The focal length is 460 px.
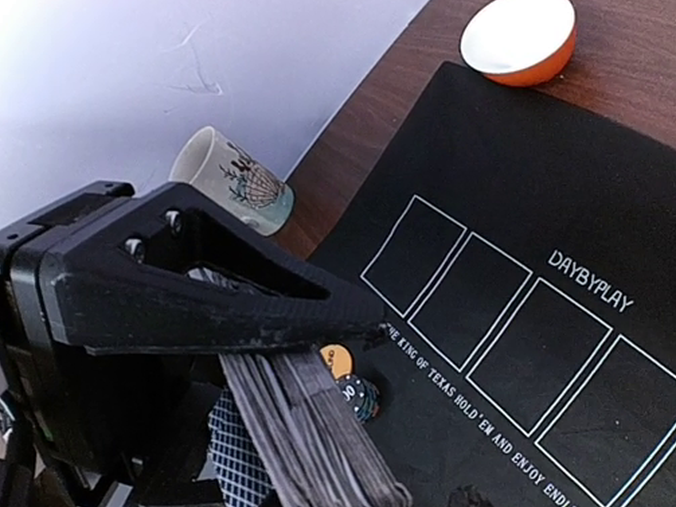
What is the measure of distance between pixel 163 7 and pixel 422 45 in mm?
333

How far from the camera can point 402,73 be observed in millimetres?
540

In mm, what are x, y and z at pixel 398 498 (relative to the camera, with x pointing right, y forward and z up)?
(10, 72, -43)

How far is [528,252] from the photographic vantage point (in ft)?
1.094

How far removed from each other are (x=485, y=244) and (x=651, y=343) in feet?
0.520

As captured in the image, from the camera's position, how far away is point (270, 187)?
21.55 inches

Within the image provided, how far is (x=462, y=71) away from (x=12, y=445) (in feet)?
1.575

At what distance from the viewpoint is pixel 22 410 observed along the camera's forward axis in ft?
0.346

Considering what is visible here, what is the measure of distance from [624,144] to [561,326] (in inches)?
6.15

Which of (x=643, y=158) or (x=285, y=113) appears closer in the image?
(x=643, y=158)

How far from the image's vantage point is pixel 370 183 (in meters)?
0.483

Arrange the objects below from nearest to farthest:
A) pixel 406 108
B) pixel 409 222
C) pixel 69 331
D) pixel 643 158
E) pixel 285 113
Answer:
1. pixel 69 331
2. pixel 643 158
3. pixel 409 222
4. pixel 406 108
5. pixel 285 113

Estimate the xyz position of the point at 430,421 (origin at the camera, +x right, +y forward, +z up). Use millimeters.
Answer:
(72, 336, -132)

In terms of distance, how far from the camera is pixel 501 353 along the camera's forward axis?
31.9 cm

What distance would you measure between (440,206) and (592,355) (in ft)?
0.638

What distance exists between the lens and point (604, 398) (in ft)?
0.835

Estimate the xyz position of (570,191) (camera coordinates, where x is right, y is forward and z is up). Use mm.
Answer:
(183, 327, 50)

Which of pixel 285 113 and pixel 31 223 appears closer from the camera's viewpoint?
pixel 31 223

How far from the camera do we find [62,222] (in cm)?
10.5

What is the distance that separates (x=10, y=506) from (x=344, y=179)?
48.8 cm

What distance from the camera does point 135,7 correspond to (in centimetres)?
47.1

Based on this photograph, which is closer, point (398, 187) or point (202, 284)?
point (202, 284)

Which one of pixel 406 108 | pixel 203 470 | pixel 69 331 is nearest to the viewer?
pixel 69 331
